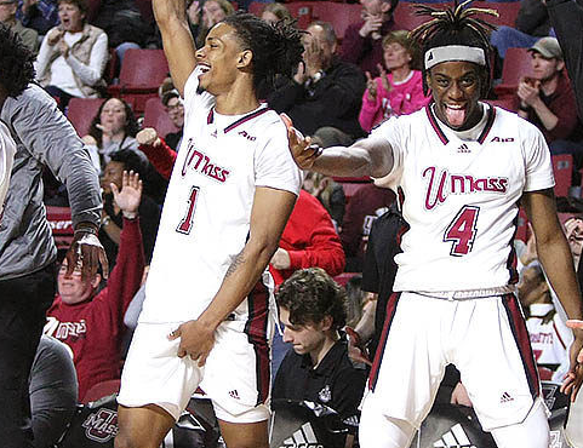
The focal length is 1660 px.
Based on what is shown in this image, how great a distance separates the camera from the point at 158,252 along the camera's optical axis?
5.97m

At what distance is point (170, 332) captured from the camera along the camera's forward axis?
230 inches

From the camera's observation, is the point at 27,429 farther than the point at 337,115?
No

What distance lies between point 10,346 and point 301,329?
1.44 meters

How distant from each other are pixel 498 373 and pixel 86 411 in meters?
2.34

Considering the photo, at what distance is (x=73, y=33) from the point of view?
39.8 feet

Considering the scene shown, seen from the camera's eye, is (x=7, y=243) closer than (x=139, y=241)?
Yes

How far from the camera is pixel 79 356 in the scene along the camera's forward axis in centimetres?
827

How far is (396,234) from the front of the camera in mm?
7138

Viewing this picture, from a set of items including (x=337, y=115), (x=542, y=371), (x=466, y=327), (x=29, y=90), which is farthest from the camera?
(x=337, y=115)

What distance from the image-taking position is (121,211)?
8699mm

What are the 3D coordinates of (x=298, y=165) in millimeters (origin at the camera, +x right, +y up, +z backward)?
(23, 183, -5196)

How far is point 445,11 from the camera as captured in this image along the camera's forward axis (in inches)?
227

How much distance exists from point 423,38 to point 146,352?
1468 millimetres

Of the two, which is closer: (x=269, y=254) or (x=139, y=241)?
(x=269, y=254)

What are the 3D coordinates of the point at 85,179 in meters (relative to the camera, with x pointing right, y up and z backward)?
(-0.78, 0.17, -6.34)

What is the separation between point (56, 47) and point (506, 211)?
23.4 feet

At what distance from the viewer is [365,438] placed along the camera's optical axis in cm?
535

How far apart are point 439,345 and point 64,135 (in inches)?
70.8

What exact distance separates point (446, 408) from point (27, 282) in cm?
174

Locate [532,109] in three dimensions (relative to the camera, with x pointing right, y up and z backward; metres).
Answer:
(1.45, 0.69, -10.01)

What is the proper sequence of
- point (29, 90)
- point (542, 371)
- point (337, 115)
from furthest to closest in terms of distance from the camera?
point (337, 115), point (542, 371), point (29, 90)

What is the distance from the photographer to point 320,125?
10.2 m
